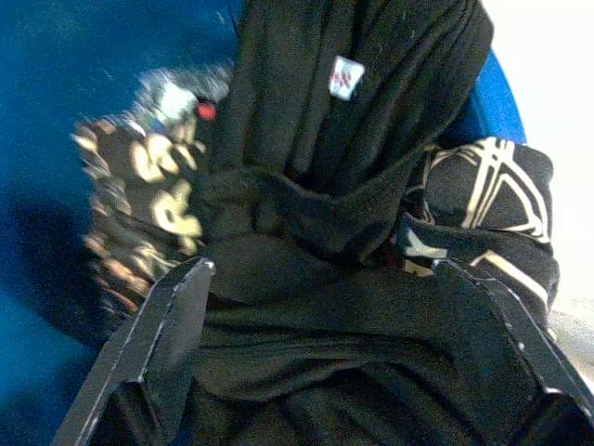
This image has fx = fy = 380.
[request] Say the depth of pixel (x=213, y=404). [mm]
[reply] 171 millimetres
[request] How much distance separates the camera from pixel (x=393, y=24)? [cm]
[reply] 15.5 centimetres
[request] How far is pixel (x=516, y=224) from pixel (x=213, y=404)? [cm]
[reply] 14.5 centimetres
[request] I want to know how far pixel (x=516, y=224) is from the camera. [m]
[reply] 0.131 metres
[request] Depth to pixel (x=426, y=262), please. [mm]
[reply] 147 millimetres
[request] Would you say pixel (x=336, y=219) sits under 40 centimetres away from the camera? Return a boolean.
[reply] True
